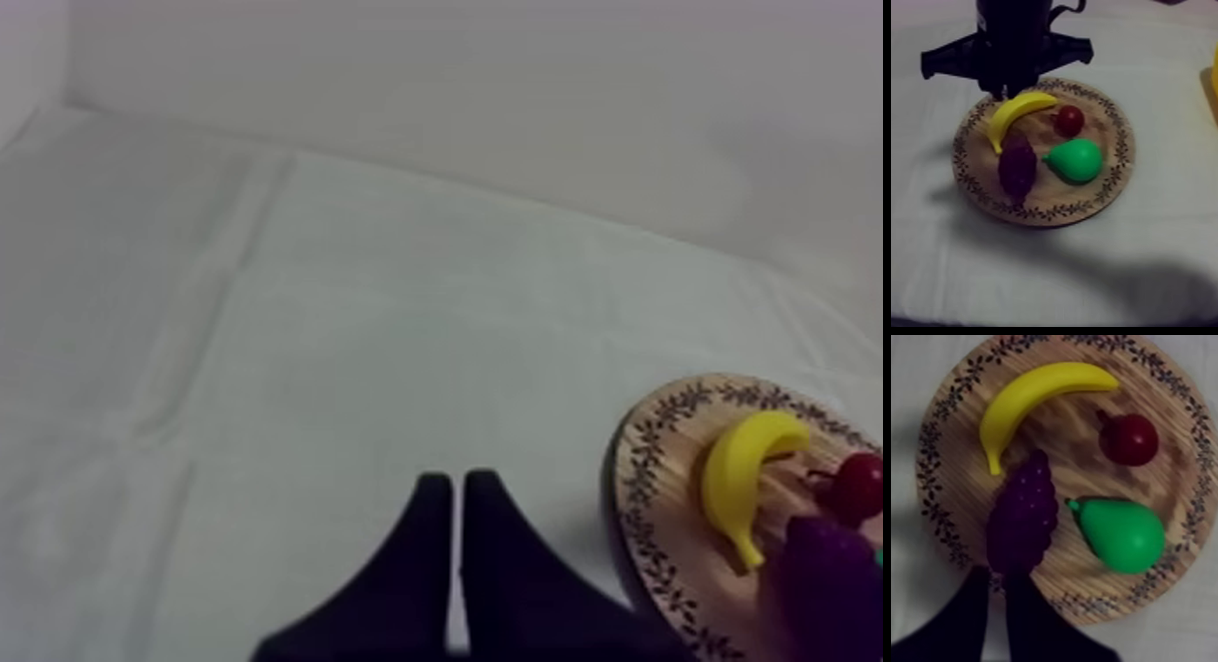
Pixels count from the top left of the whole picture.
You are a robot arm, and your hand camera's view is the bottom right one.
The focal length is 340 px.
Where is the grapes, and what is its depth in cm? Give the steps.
Position in the image: (1024, 512)
Opposite edges: (995, 503), (1053, 530)
Apparent span = √((1053 − 995)² + (530 − 503)²) = 64 px
Real span ≈ 5.2 cm
Distance = focal length × real span ÷ apparent span = 340 × 5.2 ÷ 64 = 27.6 cm
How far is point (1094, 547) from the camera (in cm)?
28.2
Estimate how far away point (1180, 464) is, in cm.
29.7
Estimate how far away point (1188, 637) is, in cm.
30.5
